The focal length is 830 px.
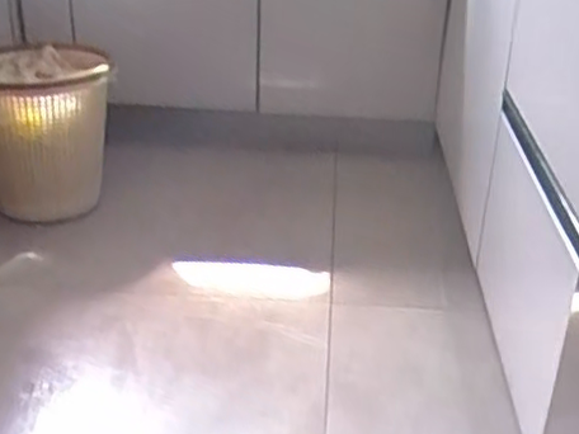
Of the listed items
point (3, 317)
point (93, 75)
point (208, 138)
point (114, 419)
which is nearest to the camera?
point (114, 419)

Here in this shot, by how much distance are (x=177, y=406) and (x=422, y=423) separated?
14.08 inches

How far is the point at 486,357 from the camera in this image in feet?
4.398

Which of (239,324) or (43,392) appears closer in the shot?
(43,392)

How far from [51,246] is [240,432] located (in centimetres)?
61.1

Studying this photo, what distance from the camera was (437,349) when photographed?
4.448 ft

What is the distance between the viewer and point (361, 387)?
1.277 metres

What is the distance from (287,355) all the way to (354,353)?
0.406 feet

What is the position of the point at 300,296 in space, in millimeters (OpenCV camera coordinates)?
(19, 142, 1481)

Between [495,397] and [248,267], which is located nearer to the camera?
[495,397]

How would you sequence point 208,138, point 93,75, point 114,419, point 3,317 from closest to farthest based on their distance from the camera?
point 114,419, point 3,317, point 93,75, point 208,138

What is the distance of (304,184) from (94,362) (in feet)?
2.844

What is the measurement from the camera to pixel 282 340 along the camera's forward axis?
4.350 ft

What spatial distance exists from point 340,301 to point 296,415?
1.032ft

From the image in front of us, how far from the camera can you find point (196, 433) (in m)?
1.144

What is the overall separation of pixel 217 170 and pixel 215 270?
0.436m

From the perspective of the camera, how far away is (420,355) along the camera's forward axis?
4.389 feet

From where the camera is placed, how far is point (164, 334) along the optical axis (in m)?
1.336

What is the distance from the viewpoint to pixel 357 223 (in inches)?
79.16

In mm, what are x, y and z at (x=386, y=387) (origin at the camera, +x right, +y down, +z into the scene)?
(150, 263, 1268)

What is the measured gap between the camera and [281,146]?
6.487 ft

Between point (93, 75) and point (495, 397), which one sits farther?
point (93, 75)

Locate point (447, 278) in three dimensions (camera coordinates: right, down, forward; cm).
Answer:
(31.6, 12.3, 163.9)
